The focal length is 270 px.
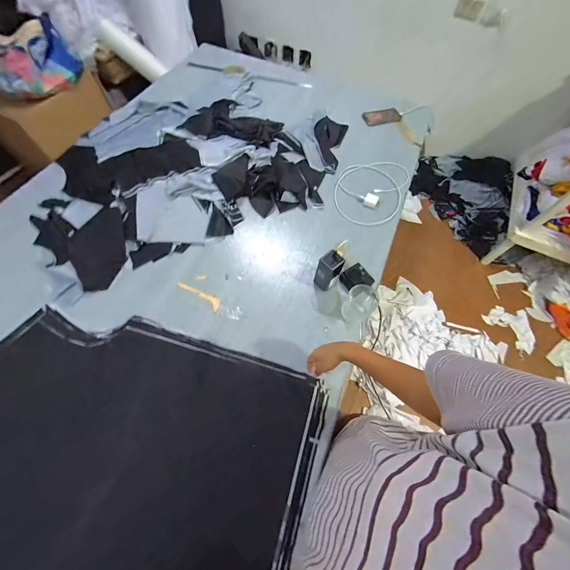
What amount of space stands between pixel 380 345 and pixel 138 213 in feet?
4.078

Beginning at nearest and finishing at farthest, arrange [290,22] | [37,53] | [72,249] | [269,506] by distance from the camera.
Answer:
[269,506]
[72,249]
[37,53]
[290,22]

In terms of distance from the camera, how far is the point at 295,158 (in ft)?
3.444

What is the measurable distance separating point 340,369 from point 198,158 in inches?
33.74

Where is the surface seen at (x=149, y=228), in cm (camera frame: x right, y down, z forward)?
(-42.9, -17.9, 84.6)

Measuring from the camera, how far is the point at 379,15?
1.559m

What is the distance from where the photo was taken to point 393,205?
3.167 ft

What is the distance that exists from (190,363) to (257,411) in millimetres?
209

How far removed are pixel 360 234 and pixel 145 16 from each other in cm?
184.8

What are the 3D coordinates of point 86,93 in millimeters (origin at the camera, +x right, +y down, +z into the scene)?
(-1231, -1188, 1652)

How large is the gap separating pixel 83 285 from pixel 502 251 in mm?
2087

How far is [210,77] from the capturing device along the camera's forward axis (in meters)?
1.261

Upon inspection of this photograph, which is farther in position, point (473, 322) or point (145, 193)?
point (473, 322)

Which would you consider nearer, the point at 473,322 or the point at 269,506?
the point at 269,506

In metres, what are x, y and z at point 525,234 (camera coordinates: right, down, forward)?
(1.284, -0.270, 1.421)

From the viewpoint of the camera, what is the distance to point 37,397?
25.74 inches

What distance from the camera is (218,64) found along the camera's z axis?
130.0cm

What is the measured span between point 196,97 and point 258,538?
1.544 metres

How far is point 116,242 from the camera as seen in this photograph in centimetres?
81.9

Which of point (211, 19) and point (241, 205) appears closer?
point (241, 205)

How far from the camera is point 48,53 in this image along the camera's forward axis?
1.384 metres

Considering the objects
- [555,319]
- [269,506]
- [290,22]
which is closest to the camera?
[269,506]

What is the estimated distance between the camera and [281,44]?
1.925 meters
